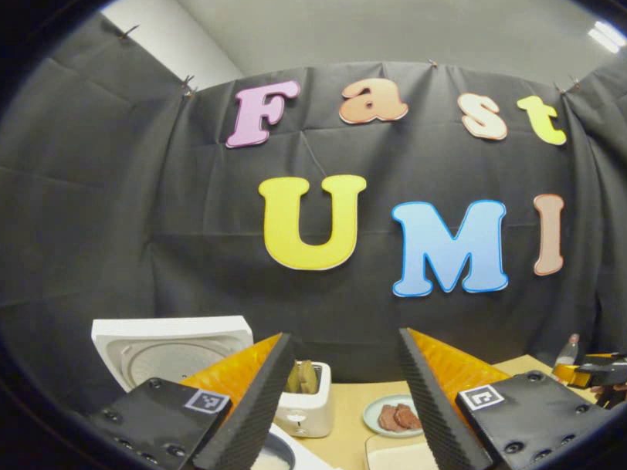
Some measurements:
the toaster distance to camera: 417 millimeters
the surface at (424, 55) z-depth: 1607 millimeters
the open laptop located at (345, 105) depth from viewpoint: Not found
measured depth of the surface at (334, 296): 739 millimeters
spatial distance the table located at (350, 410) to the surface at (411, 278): 510 millimeters
